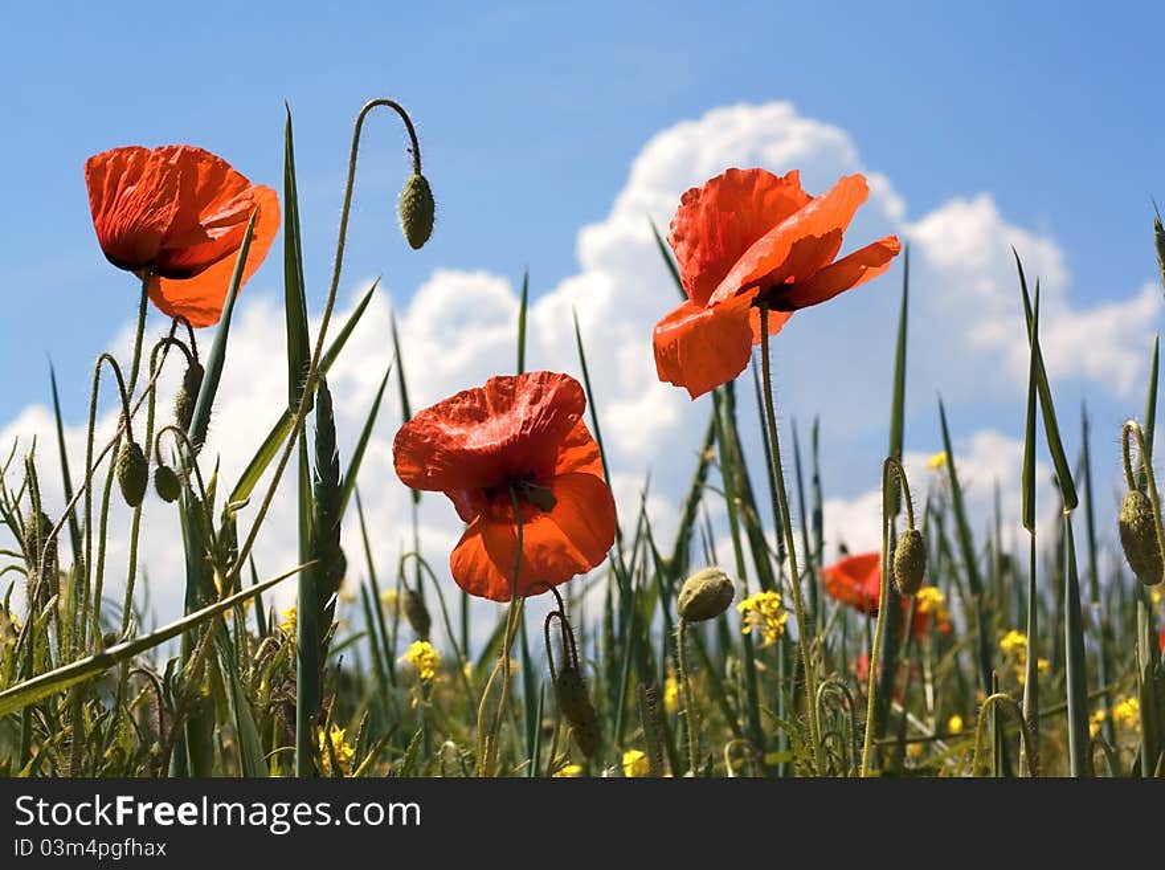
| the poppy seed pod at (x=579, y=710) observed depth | 56.2 centimeters |
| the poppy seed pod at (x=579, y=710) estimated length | 2.4 centimeters |
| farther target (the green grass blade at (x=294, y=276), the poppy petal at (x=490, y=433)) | the poppy petal |
